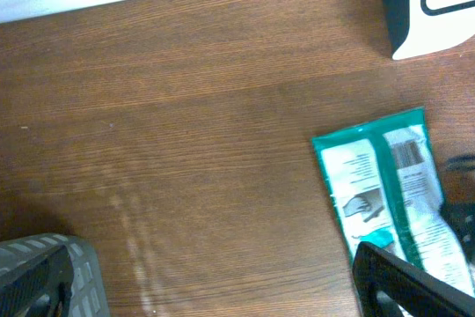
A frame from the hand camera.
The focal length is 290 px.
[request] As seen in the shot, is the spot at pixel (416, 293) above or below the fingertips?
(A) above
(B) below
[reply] B
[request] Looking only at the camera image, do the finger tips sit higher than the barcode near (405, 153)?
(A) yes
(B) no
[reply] B
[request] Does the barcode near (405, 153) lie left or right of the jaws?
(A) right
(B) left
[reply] A
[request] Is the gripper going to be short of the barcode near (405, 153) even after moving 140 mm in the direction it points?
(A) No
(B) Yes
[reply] B
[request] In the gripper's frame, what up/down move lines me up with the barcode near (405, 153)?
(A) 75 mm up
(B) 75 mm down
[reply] B
